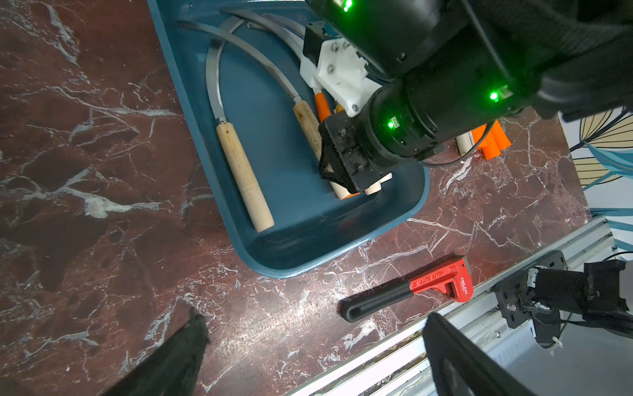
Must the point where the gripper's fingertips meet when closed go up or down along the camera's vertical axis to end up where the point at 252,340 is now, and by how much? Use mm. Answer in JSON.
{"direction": "down", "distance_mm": 106}

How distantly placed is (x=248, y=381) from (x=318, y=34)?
0.344 metres

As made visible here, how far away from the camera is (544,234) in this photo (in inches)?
17.76

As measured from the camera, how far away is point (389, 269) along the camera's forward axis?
1.077 feet

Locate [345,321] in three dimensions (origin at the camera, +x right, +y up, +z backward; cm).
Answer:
(4.0, -15.5, -29.6)

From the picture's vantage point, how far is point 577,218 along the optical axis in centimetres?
49.5

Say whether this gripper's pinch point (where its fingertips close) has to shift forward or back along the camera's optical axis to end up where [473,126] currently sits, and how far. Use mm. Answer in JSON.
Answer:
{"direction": "forward", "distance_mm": 34}

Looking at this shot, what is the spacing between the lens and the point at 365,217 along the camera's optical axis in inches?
11.80

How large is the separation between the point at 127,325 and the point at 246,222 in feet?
0.491

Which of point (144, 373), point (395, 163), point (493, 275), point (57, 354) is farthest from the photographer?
point (493, 275)

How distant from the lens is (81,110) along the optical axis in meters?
0.238

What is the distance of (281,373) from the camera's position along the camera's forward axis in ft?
0.863

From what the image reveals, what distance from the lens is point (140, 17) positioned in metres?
0.268

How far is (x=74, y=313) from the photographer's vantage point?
0.213 meters

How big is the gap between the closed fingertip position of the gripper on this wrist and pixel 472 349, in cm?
5.6

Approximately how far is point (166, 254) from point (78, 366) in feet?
0.379

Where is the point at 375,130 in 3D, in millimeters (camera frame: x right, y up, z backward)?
(47, 48, -172)

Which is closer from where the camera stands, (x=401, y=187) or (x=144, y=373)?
(x=144, y=373)

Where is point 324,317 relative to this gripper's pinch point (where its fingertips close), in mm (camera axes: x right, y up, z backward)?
(12, -97, -193)

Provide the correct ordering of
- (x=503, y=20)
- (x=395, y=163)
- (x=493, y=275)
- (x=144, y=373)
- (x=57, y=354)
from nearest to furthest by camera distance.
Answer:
(x=144, y=373) → (x=503, y=20) → (x=395, y=163) → (x=57, y=354) → (x=493, y=275)

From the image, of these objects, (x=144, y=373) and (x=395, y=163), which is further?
(x=395, y=163)

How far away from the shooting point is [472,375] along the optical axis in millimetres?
67

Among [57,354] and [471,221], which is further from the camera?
[471,221]

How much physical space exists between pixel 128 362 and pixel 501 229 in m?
0.578

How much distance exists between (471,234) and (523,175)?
7.77 inches

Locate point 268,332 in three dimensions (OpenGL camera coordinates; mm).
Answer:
(-56, -151, -265)

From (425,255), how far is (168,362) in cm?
36.0
